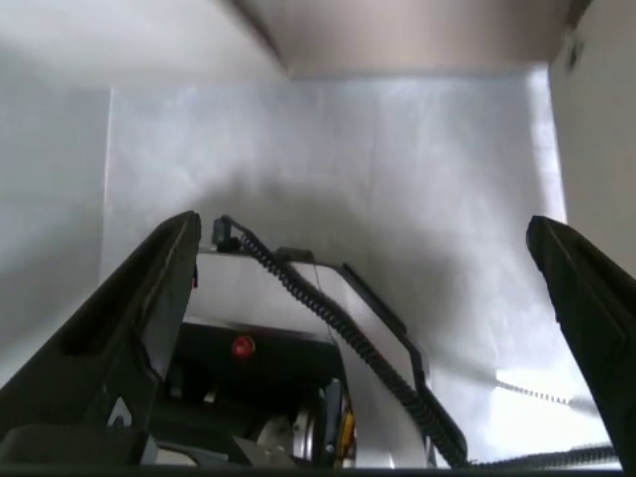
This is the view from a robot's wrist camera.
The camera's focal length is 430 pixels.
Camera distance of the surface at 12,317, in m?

0.770

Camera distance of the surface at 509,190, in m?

0.725

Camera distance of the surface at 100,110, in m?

0.884

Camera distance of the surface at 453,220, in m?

0.749

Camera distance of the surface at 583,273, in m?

0.123

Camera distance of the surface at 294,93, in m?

0.812

